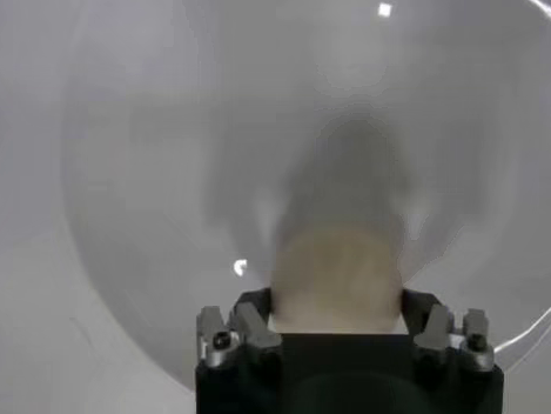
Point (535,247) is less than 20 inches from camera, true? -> Yes.
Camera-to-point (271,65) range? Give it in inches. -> 9.0 inches.
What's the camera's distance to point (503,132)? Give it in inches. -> 8.8 inches.
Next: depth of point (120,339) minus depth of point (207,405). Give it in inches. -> 4.9 inches.
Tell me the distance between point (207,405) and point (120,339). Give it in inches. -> 5.8 inches.
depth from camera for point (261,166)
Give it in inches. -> 9.3 inches.
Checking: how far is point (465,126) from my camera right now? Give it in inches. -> 8.8 inches.
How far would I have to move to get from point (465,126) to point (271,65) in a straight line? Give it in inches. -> 4.9 inches.
